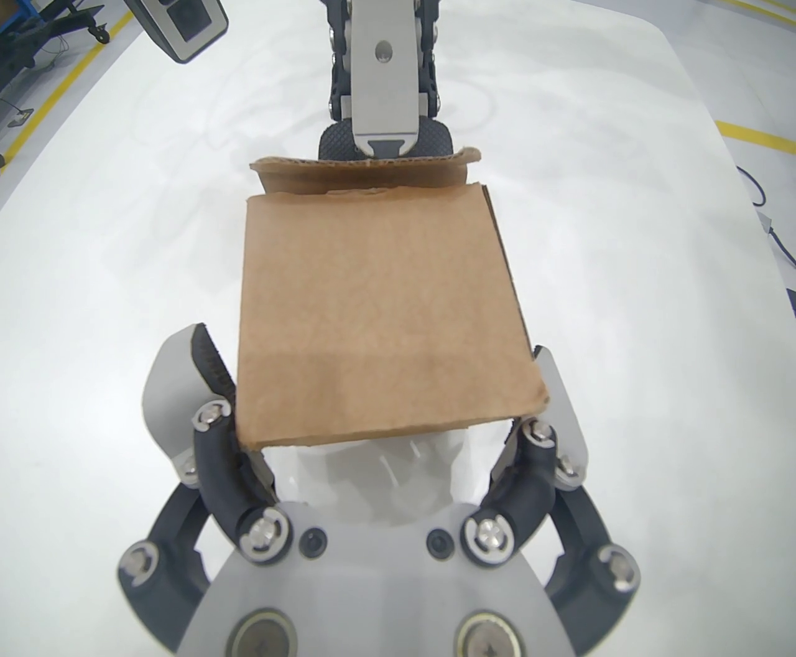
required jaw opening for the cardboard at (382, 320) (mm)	82
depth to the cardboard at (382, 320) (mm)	84
